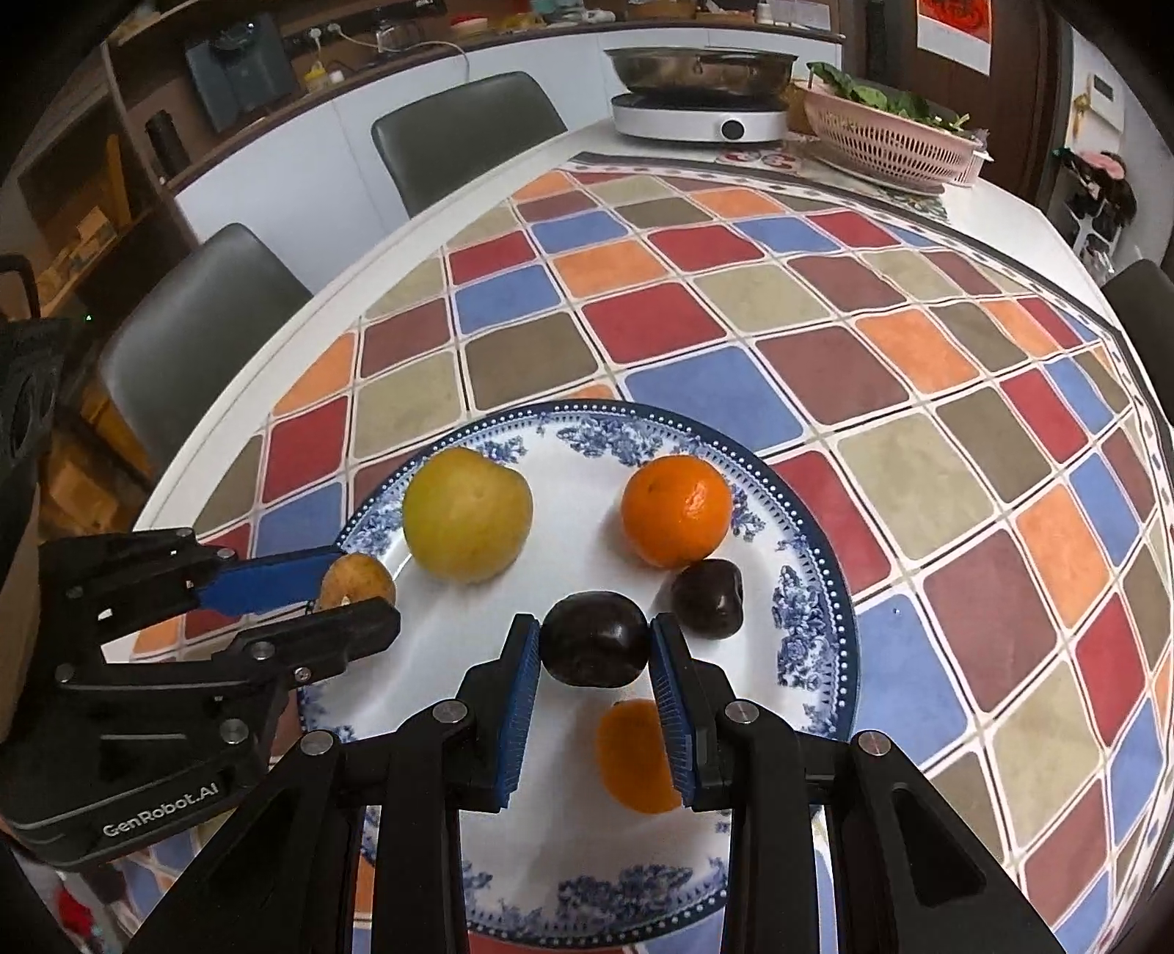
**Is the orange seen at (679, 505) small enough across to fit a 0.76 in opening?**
No.

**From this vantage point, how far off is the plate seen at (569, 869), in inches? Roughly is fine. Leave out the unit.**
4

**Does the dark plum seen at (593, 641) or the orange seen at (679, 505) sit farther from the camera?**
orange

